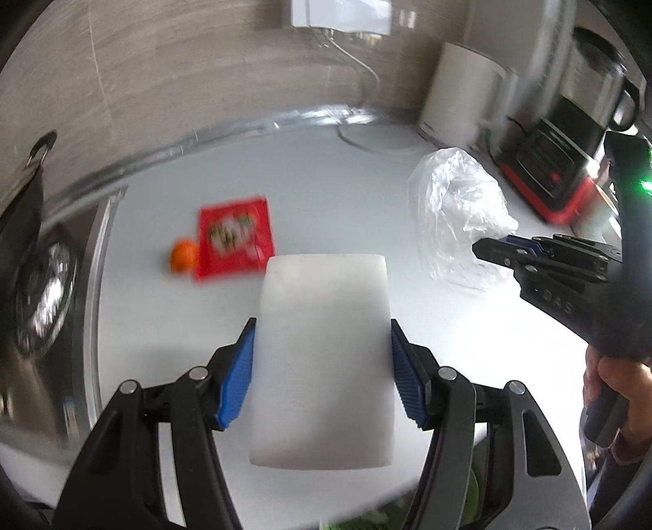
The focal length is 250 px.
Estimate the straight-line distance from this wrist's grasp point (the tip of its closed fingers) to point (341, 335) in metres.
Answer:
0.031

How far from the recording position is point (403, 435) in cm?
17.6

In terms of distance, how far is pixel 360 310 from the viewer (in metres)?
0.106

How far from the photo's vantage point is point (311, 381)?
3.62 inches

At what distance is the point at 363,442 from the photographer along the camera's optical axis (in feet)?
0.262

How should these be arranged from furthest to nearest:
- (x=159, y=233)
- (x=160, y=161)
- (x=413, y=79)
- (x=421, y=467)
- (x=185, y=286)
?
(x=413, y=79)
(x=160, y=161)
(x=159, y=233)
(x=185, y=286)
(x=421, y=467)

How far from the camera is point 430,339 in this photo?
0.755ft

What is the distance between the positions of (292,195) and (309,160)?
0.314ft

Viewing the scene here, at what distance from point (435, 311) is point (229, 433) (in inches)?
9.27

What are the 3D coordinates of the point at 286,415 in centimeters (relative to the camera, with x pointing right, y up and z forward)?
(-1.4, -5.9, 8.5)

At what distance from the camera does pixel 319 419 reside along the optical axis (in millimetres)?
85

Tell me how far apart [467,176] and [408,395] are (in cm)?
16.8

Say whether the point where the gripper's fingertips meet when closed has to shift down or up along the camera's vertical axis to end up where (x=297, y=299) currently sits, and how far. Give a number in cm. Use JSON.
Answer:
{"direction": "up", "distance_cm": 2.0}

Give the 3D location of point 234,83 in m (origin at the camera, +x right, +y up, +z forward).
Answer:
(-0.155, 0.324, 0.341)

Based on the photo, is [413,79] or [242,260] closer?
[242,260]

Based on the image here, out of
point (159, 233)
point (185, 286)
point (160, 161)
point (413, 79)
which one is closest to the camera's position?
point (185, 286)

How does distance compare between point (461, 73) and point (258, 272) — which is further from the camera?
point (461, 73)

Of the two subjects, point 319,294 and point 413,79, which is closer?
point 319,294

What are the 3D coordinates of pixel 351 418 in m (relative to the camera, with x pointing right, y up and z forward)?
(0.012, -0.060, 0.085)

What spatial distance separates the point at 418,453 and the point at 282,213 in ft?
1.019

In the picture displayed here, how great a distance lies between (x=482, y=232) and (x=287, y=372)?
0.534 feet

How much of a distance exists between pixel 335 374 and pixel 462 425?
55 mm

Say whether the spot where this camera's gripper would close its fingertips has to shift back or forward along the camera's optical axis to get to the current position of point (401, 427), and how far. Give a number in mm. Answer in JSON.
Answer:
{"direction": "forward", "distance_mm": 50}

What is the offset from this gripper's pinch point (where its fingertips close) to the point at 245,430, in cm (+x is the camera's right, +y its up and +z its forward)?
(-6.4, -10.5, 4.2)

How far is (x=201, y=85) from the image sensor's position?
317 mm

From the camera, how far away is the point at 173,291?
240 millimetres

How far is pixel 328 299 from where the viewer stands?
109 millimetres
